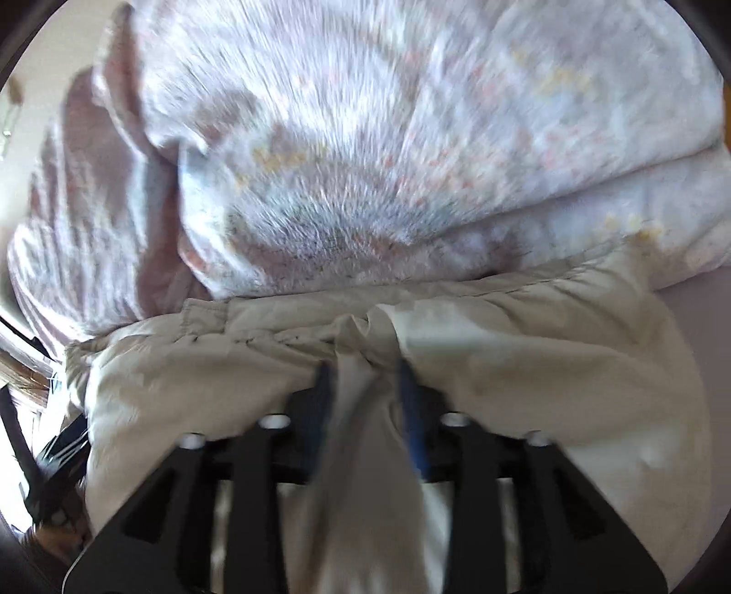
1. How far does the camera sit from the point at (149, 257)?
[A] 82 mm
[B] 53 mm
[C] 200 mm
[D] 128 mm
C
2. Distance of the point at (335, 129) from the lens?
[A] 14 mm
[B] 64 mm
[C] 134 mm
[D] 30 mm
C
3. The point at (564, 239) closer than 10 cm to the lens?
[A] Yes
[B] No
B
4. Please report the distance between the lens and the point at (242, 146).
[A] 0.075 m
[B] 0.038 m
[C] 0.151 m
C
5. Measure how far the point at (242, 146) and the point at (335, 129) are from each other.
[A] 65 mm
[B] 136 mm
A
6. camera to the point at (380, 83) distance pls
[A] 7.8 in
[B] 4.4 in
B
